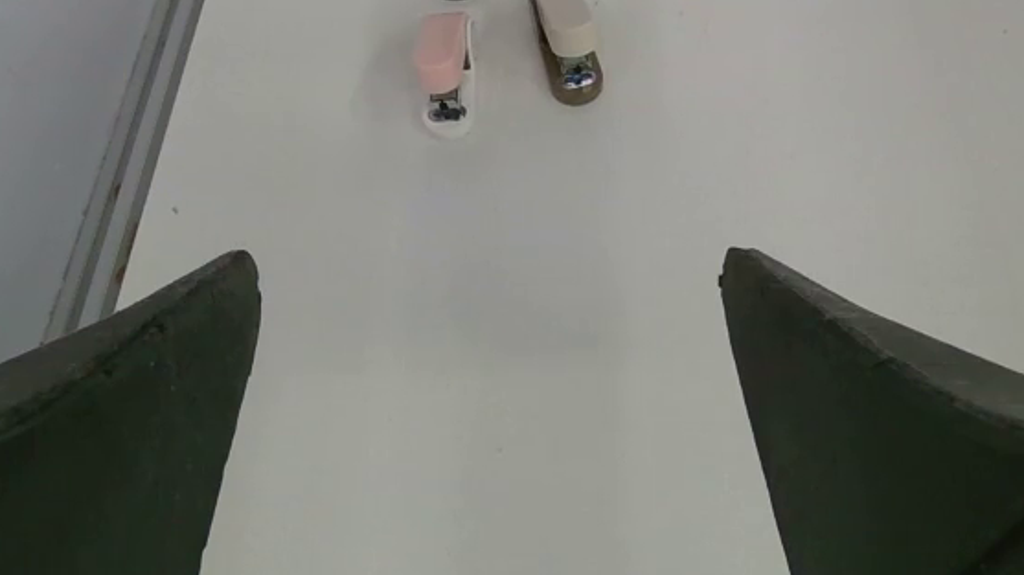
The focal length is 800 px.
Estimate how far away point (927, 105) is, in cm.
38.0
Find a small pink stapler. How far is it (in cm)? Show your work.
Location: (443, 52)
Endpoints: (443, 13), (443, 136)
Span in pixels = 136 - 13 = 123 px
Actual span ≈ 6.2 cm
Depth = focal length · actual span / span in pixels = 800 · 6.2 / 123 = 40.3 cm
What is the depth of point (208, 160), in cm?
41.9
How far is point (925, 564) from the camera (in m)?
0.08
